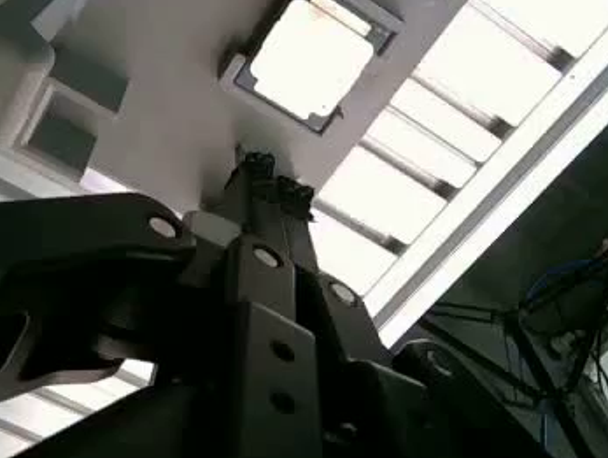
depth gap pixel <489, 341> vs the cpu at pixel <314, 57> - 112 cm
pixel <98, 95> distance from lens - 29 cm
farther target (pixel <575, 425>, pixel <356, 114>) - pixel <575, 425>
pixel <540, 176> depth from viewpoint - 37 cm
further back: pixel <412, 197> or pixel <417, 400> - pixel <412, 197>
